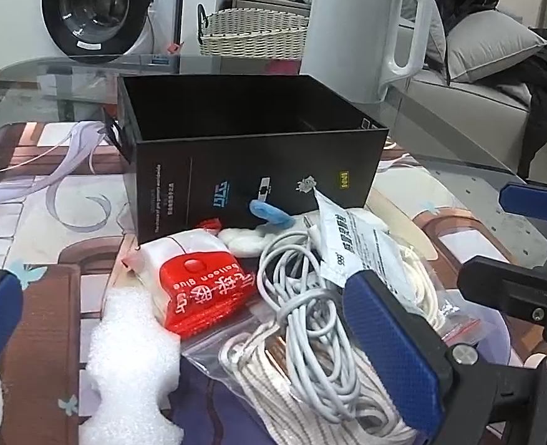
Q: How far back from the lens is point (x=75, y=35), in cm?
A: 116.2 centimeters
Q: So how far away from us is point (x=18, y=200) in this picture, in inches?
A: 9.2 inches
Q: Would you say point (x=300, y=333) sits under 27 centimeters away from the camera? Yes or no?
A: yes
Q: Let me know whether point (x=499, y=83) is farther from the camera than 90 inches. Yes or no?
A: no
